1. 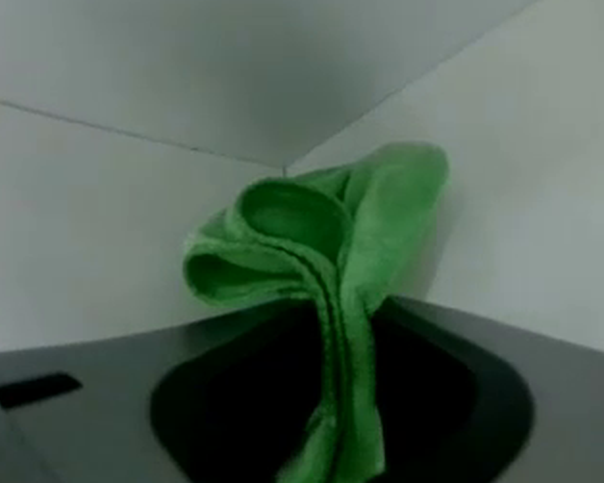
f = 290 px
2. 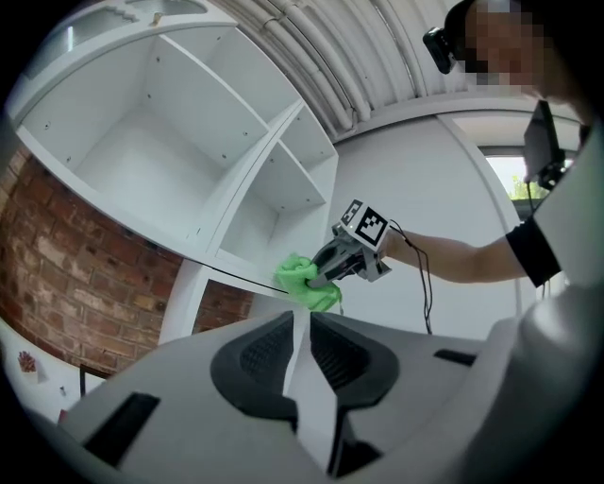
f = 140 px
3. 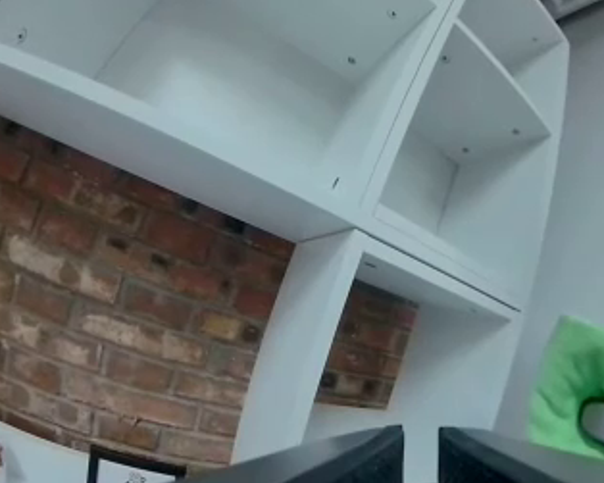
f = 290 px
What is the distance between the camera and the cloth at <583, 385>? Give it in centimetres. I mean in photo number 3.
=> 10.3
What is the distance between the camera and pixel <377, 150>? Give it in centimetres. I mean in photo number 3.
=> 27.8
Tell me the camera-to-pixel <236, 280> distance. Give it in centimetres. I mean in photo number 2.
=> 22.7
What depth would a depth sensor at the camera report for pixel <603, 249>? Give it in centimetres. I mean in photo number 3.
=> 45.1
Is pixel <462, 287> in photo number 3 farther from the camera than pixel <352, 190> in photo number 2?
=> no
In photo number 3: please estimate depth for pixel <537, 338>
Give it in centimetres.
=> 53.5
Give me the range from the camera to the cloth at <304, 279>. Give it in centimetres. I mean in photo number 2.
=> 26.4
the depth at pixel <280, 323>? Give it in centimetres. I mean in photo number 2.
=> 9.0
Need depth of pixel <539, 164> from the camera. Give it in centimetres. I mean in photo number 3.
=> 37.8
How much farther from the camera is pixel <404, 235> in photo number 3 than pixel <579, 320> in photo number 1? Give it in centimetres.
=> 19.9
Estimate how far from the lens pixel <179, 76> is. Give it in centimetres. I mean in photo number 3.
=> 47.3
